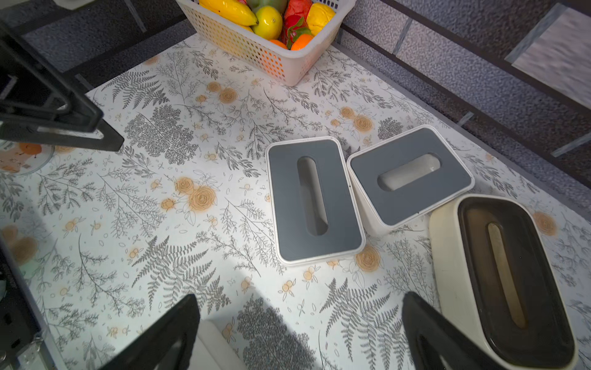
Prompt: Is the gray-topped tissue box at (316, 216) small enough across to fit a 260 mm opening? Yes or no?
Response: Yes

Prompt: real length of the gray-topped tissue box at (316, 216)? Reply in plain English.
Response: I'd put the gray-topped tissue box at (316, 216) at 181 mm.

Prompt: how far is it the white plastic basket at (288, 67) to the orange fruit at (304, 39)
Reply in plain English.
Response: That's roughly 75 mm.

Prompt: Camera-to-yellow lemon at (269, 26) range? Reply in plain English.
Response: I'd say 422 mm.

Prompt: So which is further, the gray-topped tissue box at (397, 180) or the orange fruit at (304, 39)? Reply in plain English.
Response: The orange fruit is more distant.

